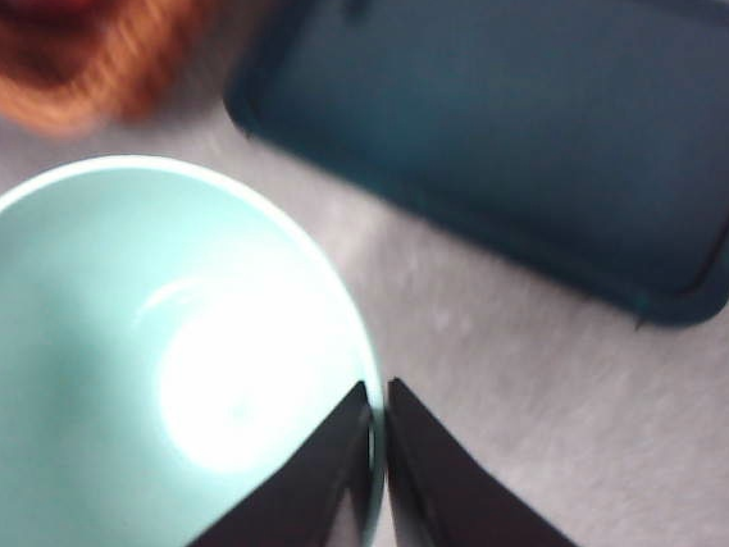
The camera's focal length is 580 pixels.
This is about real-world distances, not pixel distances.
the spot at pixel [463, 392] distance from the spot at pixel [81, 393] - 0.160 m
the spot at pixel [190, 408] depth - 0.177 m
the spot at pixel [490, 28] distance from viewpoint - 0.297 m
straight-line distance the spot at pixel [326, 63] to the spot at pixel [490, 28] - 0.089 m
the spot at pixel [81, 393] range from camera - 0.174 m
the spot at pixel [396, 320] depth from viewpoint - 0.280 m
